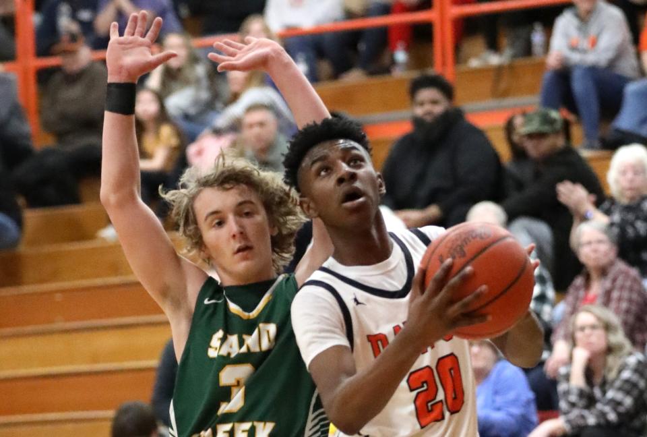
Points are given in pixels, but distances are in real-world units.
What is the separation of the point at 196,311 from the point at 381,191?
0.69m

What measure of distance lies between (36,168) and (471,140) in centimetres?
349

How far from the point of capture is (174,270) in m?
5.19

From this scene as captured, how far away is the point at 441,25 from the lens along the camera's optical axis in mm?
12803

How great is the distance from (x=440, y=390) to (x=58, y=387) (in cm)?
677

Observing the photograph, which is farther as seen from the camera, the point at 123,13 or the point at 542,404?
the point at 123,13

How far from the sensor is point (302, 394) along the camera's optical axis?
491 cm

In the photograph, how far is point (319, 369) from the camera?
4.29 metres

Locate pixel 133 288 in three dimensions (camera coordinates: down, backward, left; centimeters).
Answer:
(42, -1168, 113)

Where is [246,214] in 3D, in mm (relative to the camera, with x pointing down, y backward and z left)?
(-10, -5183, 204)

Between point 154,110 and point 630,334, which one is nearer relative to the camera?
point 630,334

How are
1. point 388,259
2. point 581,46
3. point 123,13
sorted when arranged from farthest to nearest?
1. point 123,13
2. point 581,46
3. point 388,259

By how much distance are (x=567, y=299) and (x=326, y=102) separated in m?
4.32

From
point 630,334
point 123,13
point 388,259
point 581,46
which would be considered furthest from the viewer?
point 123,13

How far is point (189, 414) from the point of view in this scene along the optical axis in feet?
16.4

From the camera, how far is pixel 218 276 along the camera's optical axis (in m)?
5.44

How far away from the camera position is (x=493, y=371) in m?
8.98

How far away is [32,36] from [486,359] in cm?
640

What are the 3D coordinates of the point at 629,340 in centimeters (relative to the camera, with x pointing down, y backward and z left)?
(60, -969, -151)

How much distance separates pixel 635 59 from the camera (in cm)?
1244

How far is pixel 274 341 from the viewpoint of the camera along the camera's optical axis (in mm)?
4966

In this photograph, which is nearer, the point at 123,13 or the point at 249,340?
the point at 249,340

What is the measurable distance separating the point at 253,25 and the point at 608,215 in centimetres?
317
